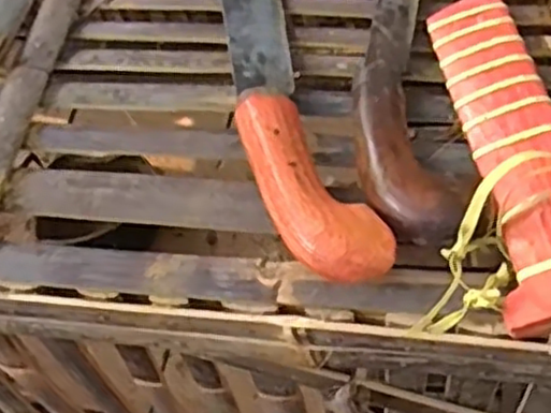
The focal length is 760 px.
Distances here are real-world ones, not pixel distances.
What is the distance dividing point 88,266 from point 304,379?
0.540 ft

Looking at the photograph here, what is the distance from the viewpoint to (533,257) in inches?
16.54

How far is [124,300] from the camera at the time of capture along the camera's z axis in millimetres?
470

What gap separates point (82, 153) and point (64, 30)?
0.119 meters

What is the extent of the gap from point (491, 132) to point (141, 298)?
0.794 feet

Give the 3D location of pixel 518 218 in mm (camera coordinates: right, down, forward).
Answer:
(141, 7, 437)

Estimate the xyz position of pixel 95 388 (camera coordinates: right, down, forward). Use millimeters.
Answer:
(-148, 150, 627)

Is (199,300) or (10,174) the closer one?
(199,300)

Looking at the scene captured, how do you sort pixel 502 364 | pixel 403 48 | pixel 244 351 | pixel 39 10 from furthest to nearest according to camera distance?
pixel 39 10 > pixel 403 48 > pixel 244 351 > pixel 502 364

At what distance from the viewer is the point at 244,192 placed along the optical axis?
0.493 metres

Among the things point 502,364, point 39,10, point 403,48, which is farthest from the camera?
point 39,10

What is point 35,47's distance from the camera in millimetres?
576

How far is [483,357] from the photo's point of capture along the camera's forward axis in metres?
0.436

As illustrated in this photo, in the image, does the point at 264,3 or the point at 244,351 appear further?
the point at 264,3

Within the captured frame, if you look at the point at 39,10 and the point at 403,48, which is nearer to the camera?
the point at 403,48

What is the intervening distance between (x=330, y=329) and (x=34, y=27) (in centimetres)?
32.9

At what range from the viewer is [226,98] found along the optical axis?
0.544m

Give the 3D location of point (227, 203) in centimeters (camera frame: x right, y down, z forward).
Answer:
(-3.1, -0.2, 49.0)

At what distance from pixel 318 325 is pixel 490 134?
164 mm

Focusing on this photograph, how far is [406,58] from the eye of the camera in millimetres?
531

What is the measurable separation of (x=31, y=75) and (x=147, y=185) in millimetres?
129

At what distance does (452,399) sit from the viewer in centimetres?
52.8

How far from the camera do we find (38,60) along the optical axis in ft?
1.869
